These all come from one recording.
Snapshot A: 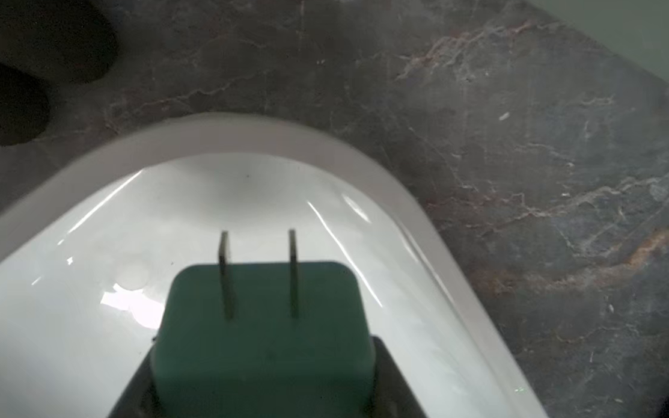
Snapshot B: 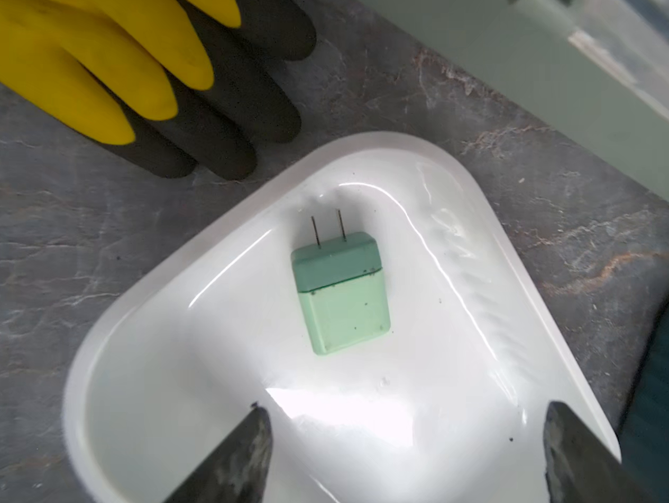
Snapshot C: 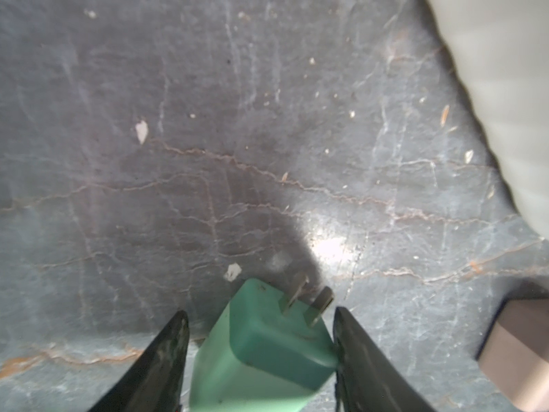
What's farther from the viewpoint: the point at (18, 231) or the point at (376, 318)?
The point at (376, 318)
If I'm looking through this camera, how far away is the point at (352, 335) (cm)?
8.3cm
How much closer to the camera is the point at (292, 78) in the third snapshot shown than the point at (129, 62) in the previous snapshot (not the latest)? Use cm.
7.0cm
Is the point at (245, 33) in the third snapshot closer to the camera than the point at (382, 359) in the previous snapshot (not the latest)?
Yes
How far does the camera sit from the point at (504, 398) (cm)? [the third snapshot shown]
16.8cm
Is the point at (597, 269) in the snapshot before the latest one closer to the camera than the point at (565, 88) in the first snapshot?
No
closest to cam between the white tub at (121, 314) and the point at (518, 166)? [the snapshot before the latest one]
The white tub at (121, 314)
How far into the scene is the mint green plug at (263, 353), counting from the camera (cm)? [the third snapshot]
7.5cm
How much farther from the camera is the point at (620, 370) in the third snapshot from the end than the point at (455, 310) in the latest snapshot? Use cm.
10.2cm
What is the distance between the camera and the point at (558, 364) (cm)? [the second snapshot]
15.8cm
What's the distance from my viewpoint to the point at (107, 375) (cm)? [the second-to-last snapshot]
12.5cm
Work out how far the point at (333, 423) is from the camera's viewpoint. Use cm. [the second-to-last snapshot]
20.8cm
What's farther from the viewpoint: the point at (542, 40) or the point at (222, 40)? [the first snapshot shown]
The point at (542, 40)
